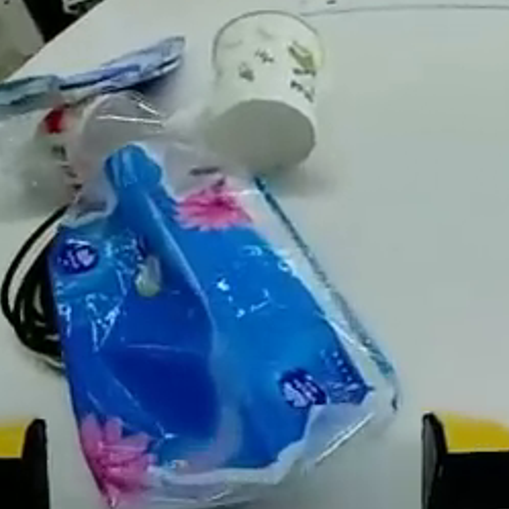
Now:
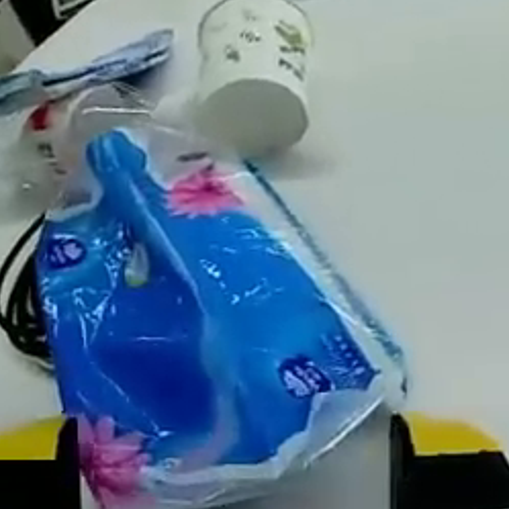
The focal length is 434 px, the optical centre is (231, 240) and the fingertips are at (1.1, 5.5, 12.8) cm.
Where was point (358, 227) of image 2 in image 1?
[359, 247]
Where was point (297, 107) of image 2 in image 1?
[306, 128]
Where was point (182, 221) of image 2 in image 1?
[194, 234]
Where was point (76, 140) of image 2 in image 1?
[91, 146]
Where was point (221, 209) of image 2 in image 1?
[231, 224]
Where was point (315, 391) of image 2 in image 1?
[312, 403]
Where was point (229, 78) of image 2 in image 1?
[242, 97]
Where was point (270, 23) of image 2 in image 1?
[284, 44]
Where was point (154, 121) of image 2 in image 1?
[167, 134]
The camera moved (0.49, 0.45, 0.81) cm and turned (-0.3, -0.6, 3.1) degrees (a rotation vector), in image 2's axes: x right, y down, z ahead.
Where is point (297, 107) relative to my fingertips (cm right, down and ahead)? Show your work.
Match in image 1: (306, 128)
Lens distortion: too large to triangulate
Depth ≈ 19.3 cm
Right of the camera ≈ 3.1 cm
Down from the camera ≈ -6.2 cm
From the fingertips = (right, down, depth) - fingertips = (3.1, -6.2, 19.3) - (1.1, 5.5, 12.8) = (2.0, -11.7, 6.5) cm
Between the fingers? no
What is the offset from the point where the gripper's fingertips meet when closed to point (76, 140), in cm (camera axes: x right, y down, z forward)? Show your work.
Match in image 1: (91, 146)
Lens distortion: too large to triangulate
Depth ≈ 22.7 cm
Right of the camera ≈ -8.7 cm
Down from the camera ≈ -5.6 cm
From the fingertips = (right, down, depth) - fingertips = (-8.7, -5.6, 22.7) - (1.1, 5.5, 12.8) = (-9.8, -11.1, 9.9) cm
Between the fingers? no
